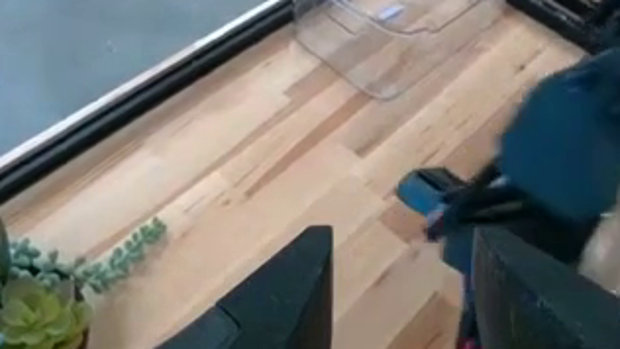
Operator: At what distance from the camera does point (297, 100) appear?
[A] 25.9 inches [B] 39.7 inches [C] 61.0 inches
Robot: A
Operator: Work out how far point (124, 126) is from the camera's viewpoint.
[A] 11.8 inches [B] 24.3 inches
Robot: B
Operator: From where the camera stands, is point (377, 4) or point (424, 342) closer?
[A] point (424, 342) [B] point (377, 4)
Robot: A
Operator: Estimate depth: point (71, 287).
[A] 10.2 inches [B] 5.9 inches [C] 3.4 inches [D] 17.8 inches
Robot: D
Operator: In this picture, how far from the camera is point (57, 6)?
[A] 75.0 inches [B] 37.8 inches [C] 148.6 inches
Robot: A
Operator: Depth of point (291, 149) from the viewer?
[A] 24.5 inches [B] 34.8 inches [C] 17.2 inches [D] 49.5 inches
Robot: A
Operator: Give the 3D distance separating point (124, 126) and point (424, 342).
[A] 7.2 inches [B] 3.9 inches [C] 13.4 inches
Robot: C
